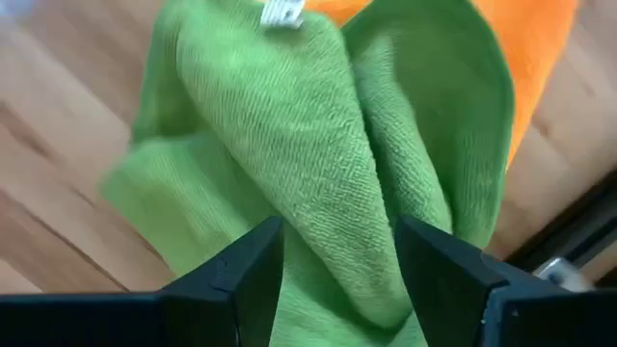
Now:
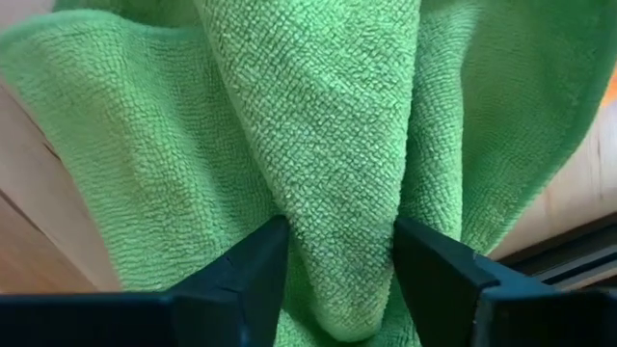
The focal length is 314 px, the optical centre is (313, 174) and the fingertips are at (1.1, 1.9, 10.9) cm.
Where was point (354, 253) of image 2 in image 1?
[356, 239]
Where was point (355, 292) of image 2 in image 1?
[369, 273]
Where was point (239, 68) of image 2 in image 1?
[237, 142]
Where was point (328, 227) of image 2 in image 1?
[330, 228]
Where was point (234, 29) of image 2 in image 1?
[227, 118]
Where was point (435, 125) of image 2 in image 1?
[387, 127]
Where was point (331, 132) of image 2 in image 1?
[307, 160]
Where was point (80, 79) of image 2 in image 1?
[150, 187]
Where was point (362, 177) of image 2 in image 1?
[340, 183]
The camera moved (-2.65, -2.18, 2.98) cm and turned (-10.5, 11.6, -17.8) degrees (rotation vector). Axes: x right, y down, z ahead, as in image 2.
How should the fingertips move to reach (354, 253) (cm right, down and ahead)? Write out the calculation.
In image 1: (356, 239)
Lens distortion: small
Corrected for the turn = (356, 239) rotated by (10.5, -11.6, 17.8) degrees = (280, 181)
Parallax in x = 280 - 354 = -74 px
Pixels from centre = 280 - 313 = -33 px
Depth = (focal length · move right - pixels from centre · move ahead) / parallax = (314 · (-2.65) - (-33) · 2.98) / (-74) = (-832.1 - (-98.34)) / (-74) = -733.76 / (-74) = 9.9 cm
Right of the camera = (x - centre x) · depth / focal length = (354 - 313) · 9.9 / 314 = 1.3 cm
Down from the camera = (y - centre y) · depth / focal length = (253 - 174) · 9.9 / 314 = 2.5 cm
From the fingertips = (right, down, depth) - fingertips = (1.3, 2.5, 9.9) - (1.1, 1.9, 10.9) = (0.2, 0.6, -1.0) cm
If I closed now, would that point be between the fingertips? yes
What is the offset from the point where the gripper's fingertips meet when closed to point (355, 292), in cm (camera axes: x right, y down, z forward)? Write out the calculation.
In image 1: (369, 273)
Lens distortion: small
Corrected for the turn = (369, 273) rotated by (10.5, -11.6, 17.8) degrees = (282, 215)
Parallax in y = 215 - 292 = -77 px
Pixels from centre = 215 - 174 = 41 px
Depth = (focal length · move down - pixels from centre · move ahead) / parallax = (314 · (-2.18) - 41 · 2.98) / (-77) = (-684.52 - 122.18) / (-77) = -806.7 / (-77) = 10.5 cm
Right of the camera = (x - centre x) · depth / focal length = (355 - 313) · 10.5 / 314 = 1.4 cm
Down from the camera = (y - centre y) · depth / focal length = (292 - 174) · 10.5 / 314 = 3.9 cm
From the fingertips = (right, down, depth) - fingertips = (1.4, 3.9, 10.5) - (1.1, 1.9, 10.9) = (0.3, 2.0, -0.4) cm
If I closed now, would that point be between the fingertips? no
